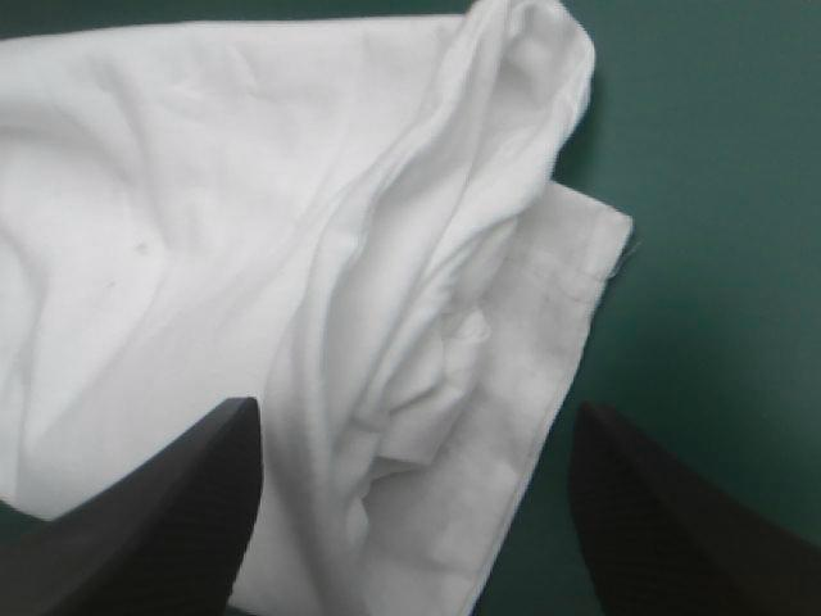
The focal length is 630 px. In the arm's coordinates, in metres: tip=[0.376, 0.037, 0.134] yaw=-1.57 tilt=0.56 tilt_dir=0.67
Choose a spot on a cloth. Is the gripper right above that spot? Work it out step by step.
Cloth: at (423, 253)
Where the gripper would land: (484, 410)
Gap right in the image ≈ -0.009 m
Gap up in the image ≈ 0.040 m
Image right, in the arm's axes = (cos(yaw), sin(yaw)) = (cos(-1.57), sin(-1.57)) = (0.001, -1.000)
Image up, in the arm's axes = (-sin(yaw), cos(yaw)) = (1.000, 0.001)
Move = gap right · image right + gap up · image up = -0.009 · (0.001, -1.000) + 0.040 · (1.000, 0.001) = (0.040, 0.009) m
Target = tip + move = (0.376, 0.037) + (0.040, 0.009) = (0.416, 0.046) m
Length of the move = √(0.040² + 0.009²) = 0.041 m
Lined up (within 0.02 m)? 0.041 ≥ 0.02, so no
